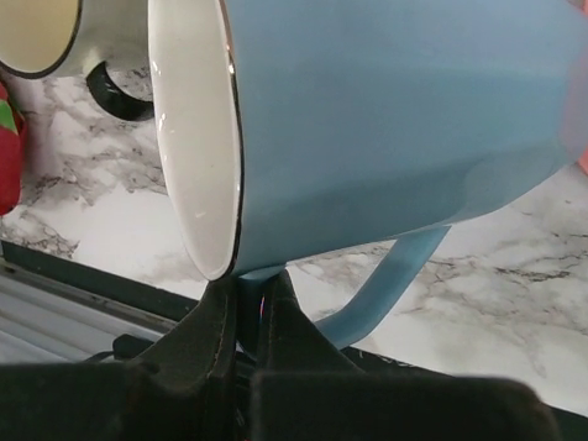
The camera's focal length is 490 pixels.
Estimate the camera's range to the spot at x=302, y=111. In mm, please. 84
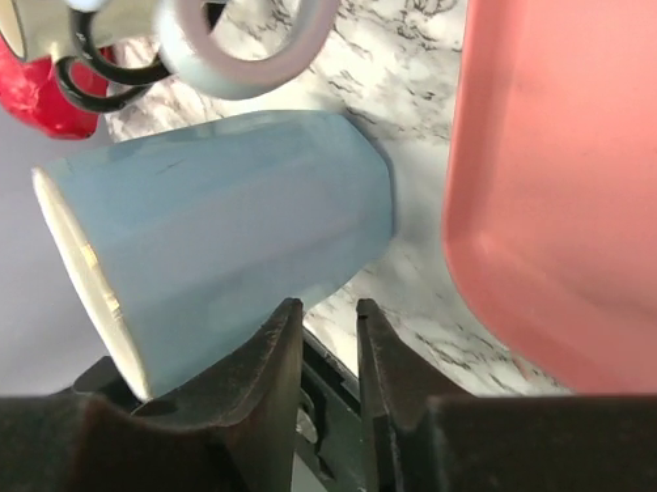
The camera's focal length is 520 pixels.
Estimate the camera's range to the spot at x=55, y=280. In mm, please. 614
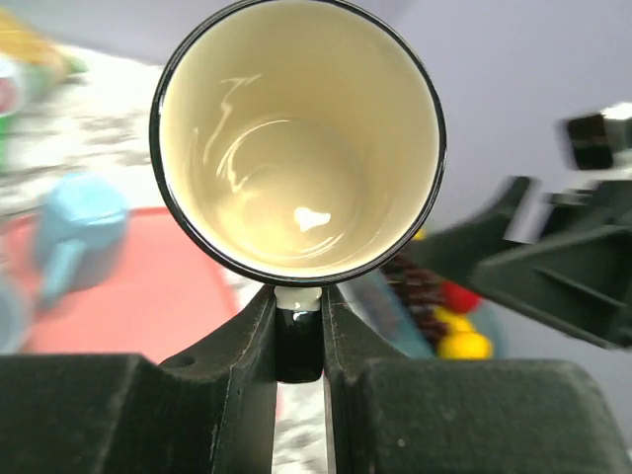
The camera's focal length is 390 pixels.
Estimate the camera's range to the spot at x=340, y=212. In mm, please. 150
